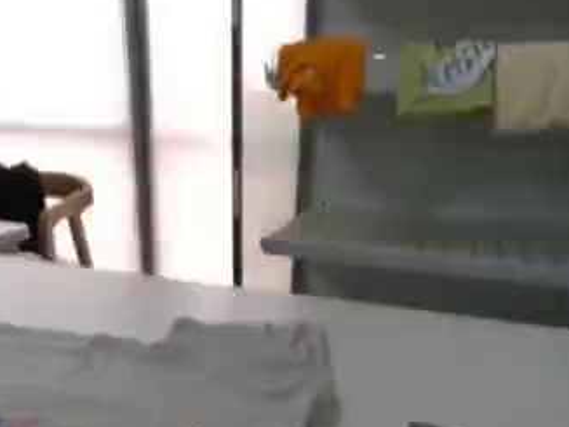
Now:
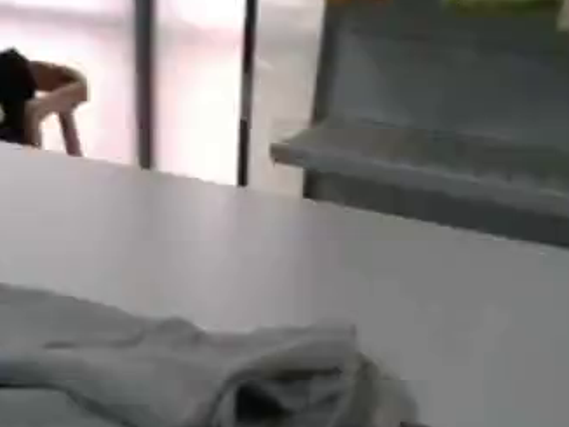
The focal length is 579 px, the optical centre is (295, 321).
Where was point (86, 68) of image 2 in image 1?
[91, 175]
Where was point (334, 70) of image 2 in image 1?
[313, 167]
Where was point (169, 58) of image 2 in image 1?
[165, 162]
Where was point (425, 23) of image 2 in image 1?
[388, 124]
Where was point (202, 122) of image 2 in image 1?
[198, 216]
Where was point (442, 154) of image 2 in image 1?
[413, 235]
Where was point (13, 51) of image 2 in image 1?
[24, 164]
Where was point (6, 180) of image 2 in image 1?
[46, 296]
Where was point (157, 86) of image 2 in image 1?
[155, 187]
